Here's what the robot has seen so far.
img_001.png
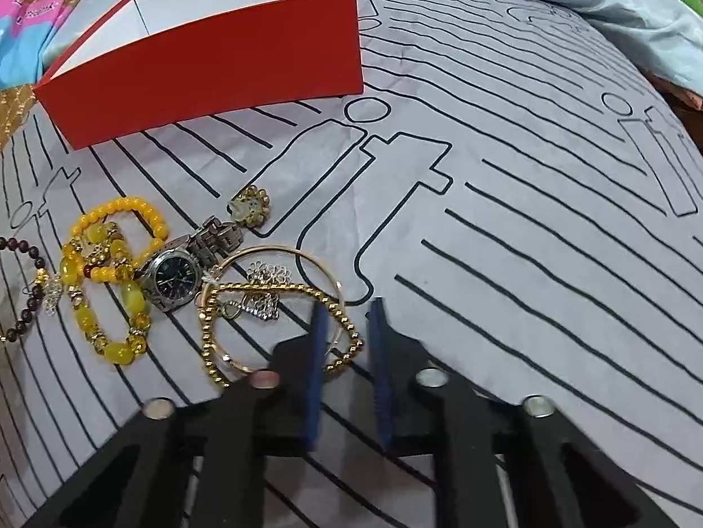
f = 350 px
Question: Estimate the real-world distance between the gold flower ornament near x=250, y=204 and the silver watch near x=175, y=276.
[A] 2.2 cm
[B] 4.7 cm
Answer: [B]

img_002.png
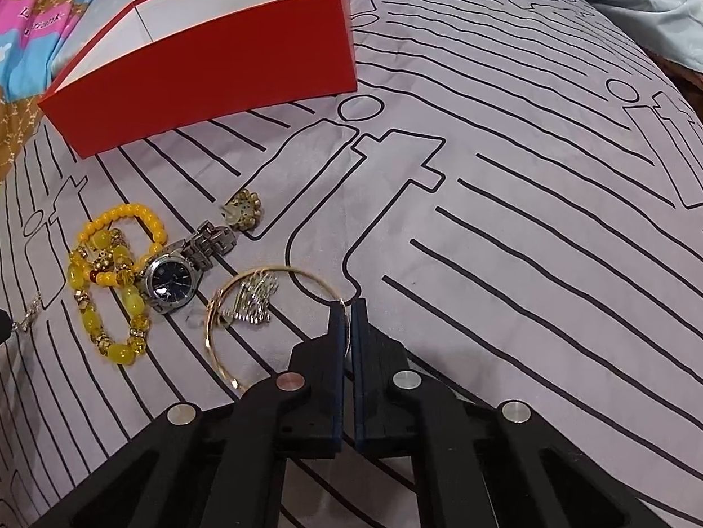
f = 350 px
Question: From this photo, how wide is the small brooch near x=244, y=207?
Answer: 1.9 cm

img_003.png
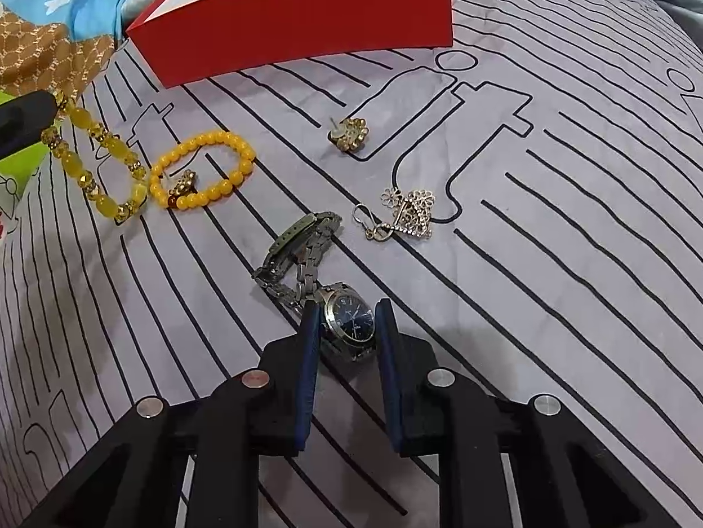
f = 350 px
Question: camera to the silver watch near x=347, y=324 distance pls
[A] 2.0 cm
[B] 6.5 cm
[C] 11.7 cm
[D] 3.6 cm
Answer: [C]

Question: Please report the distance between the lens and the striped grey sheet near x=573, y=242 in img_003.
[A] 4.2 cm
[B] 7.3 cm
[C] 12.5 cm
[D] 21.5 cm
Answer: [C]

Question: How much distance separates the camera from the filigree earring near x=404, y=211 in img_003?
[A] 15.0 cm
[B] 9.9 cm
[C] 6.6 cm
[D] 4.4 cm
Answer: [A]

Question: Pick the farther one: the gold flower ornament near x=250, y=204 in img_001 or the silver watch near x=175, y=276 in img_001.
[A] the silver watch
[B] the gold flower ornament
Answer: [B]

